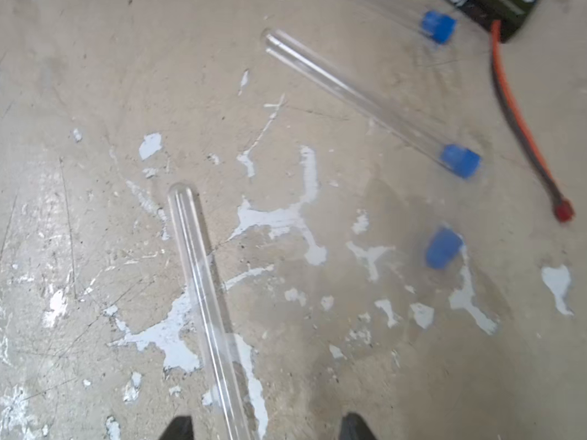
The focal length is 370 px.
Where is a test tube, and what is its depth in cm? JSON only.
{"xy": [416, 132], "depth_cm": 25.0}
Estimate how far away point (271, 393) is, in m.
0.205
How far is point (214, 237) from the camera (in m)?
0.219
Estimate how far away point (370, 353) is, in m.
0.216
